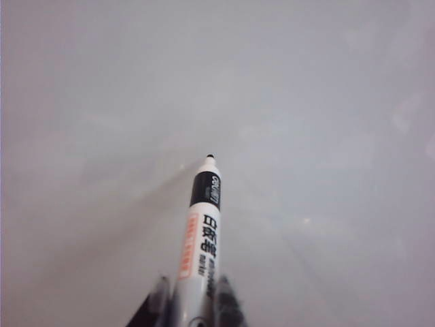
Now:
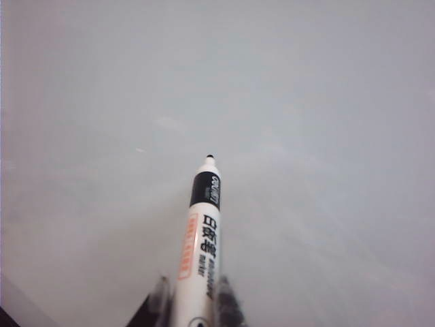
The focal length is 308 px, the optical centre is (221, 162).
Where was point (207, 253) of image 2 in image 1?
on the gripper
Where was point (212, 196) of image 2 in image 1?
on the gripper
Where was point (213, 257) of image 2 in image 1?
on the gripper
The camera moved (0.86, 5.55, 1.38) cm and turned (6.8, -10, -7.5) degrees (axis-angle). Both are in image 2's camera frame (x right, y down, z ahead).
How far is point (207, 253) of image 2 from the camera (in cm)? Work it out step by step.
Same point in image 1: it moves with the camera, so can't triangulate
Estimated depth ≈ 10.7 cm
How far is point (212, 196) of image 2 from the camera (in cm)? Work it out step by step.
Same point in image 1: it moves with the camera, so can't triangulate
Estimated depth ≈ 13.5 cm
